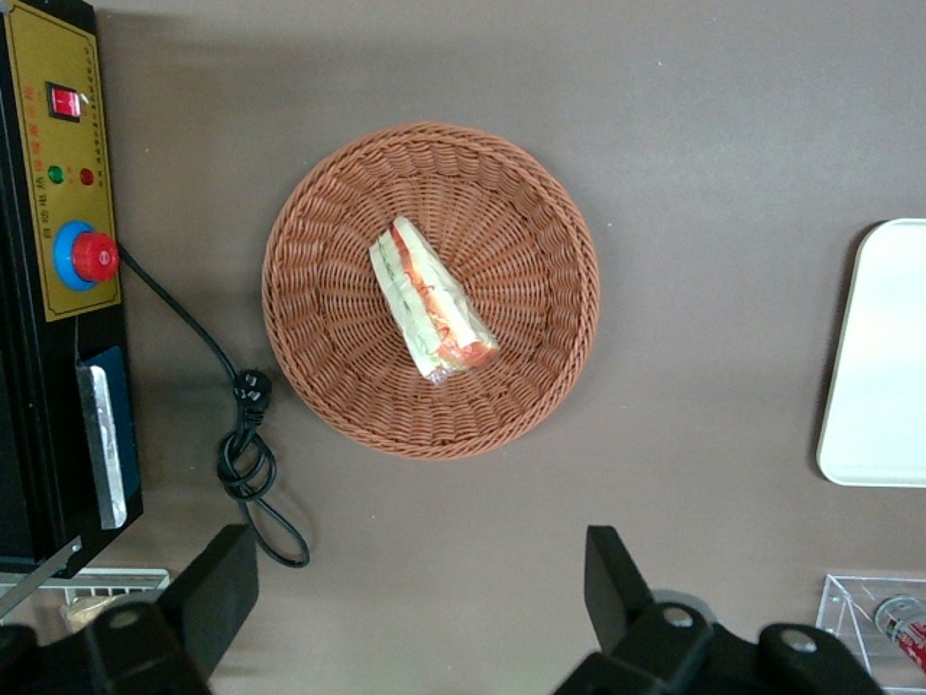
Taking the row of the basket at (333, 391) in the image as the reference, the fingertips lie below it.
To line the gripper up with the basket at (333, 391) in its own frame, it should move 0.112 metres to the left and 0.043 metres down.
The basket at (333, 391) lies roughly 0.384 metres from the fingertips.
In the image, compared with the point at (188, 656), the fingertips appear higher.
